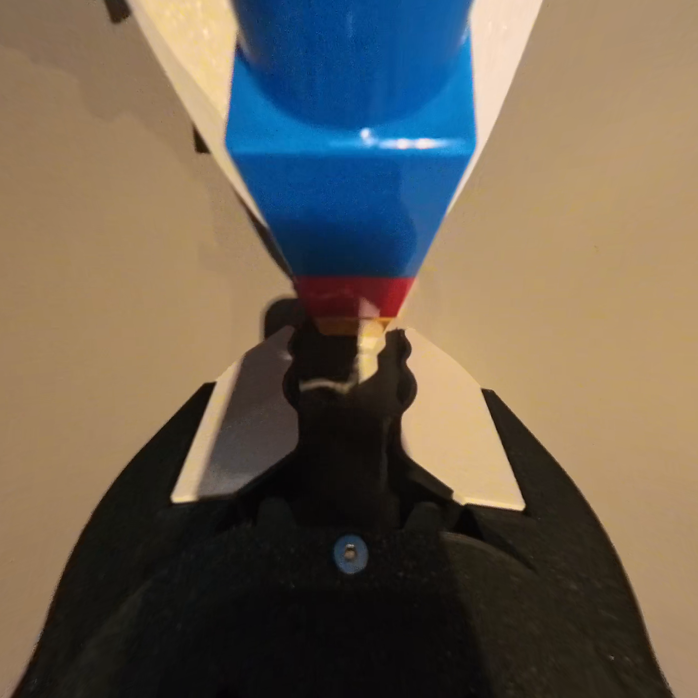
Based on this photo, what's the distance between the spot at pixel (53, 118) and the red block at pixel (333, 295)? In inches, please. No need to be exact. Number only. 8
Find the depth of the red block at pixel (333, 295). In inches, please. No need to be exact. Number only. 3
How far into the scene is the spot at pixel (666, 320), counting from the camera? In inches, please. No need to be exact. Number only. 6
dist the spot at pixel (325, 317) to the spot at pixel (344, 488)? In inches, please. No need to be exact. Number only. 3
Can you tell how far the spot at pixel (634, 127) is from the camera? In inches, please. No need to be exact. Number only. 7
